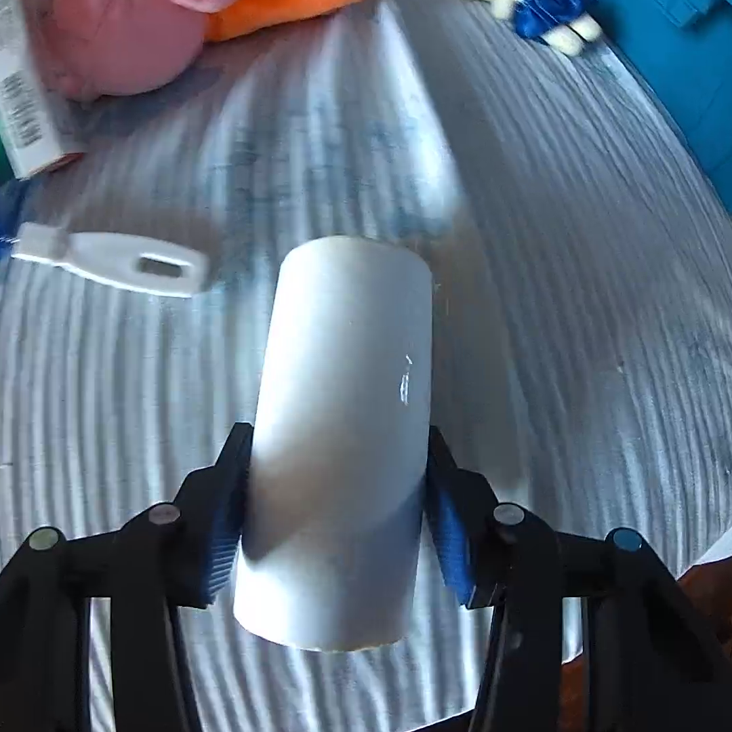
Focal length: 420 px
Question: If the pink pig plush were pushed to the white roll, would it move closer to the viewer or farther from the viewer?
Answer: closer

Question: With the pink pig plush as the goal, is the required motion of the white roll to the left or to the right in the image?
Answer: left

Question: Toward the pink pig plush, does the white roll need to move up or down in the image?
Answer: up

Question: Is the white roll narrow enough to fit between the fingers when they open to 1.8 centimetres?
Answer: nope

